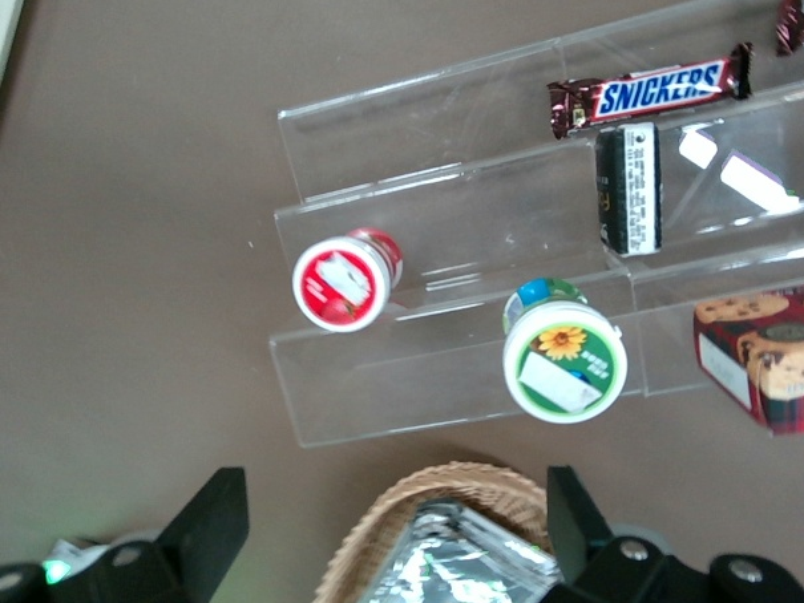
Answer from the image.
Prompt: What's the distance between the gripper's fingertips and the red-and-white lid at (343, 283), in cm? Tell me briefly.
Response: Something like 15.9 cm.

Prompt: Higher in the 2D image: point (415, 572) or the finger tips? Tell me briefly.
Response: In the 2D image, the finger tips appear higher than point (415, 572).

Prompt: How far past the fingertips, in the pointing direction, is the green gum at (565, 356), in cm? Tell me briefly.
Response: About 7.7 cm along the axis.

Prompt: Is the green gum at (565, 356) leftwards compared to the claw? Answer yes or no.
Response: No

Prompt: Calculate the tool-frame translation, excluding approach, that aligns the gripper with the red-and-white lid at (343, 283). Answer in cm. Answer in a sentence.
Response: You'd move 4.2 cm left and 4.2 cm up.

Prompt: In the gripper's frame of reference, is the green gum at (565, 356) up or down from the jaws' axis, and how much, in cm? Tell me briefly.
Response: Approximately 1.6 cm up.

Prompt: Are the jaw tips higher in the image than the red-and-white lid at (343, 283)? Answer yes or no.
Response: No.

